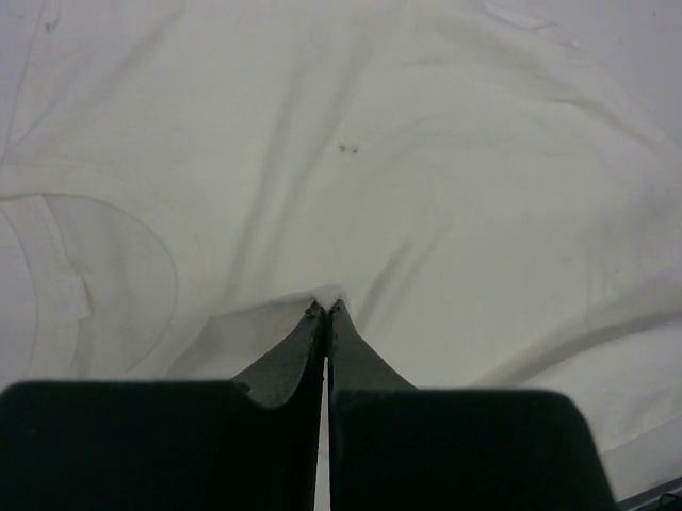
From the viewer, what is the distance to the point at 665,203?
443mm

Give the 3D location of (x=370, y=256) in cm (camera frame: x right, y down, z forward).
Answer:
(1.9, -0.2, 35.2)

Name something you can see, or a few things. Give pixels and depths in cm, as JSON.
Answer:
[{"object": "neckline", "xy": [37, 228], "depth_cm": 28.8}]

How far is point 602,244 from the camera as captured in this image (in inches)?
16.56

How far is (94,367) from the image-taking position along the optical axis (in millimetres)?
297

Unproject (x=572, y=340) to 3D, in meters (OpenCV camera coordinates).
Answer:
(0.226, 0.082, 0.414)

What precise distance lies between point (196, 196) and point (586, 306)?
0.383 m

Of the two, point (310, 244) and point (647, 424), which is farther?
point (647, 424)

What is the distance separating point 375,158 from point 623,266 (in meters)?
0.291

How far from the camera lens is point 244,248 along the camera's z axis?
32.5cm

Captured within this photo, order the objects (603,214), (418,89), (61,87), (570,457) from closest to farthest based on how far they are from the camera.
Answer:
(570,457) → (61,87) → (418,89) → (603,214)

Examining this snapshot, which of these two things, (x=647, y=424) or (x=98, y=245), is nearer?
(x=98, y=245)

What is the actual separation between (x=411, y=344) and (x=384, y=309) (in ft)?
0.135

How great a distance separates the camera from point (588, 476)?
32 mm

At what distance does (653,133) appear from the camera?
437 mm

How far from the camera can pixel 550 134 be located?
0.400 meters

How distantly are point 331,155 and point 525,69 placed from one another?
0.211 meters

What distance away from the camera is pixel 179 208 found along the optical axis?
0.312m
